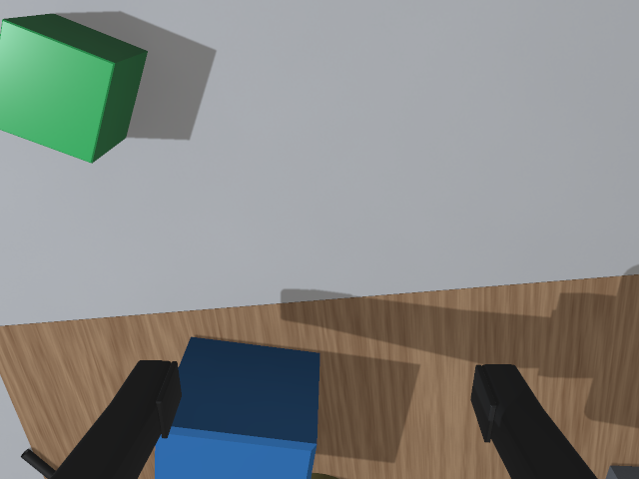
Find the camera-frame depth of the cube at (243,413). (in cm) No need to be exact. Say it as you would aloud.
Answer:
Seventeen centimetres.
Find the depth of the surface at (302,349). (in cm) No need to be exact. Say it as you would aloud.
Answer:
Twenty centimetres.
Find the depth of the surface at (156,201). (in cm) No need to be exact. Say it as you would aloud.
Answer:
Eighteen centimetres.
